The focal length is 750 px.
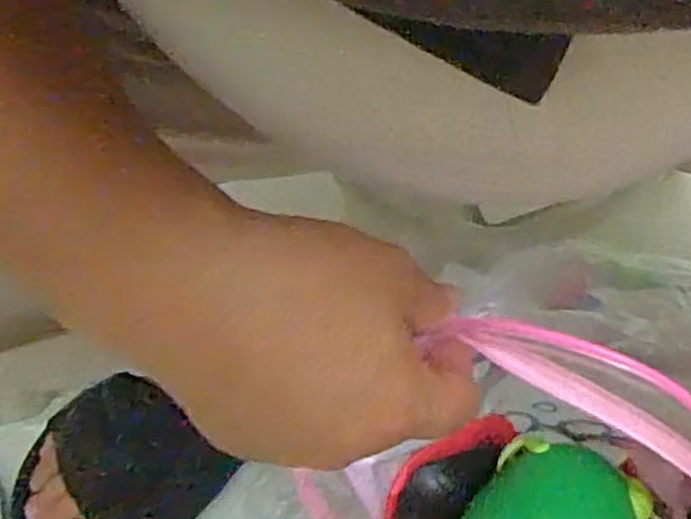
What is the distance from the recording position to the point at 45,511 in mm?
508

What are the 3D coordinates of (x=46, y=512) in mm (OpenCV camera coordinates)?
(-178, 155, 507)

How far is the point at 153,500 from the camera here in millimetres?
511

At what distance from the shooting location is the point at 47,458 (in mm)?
522

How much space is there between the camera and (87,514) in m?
0.50

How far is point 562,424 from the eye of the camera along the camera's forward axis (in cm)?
39.2

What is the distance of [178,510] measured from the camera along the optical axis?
510 mm

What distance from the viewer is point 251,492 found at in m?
0.50

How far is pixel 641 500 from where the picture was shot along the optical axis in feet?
1.15

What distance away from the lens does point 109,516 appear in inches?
19.87

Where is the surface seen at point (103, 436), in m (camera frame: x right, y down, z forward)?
(-0.149, 0.112, 0.518)

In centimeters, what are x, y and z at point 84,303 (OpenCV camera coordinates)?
(-10.5, 1.8, 33.6)
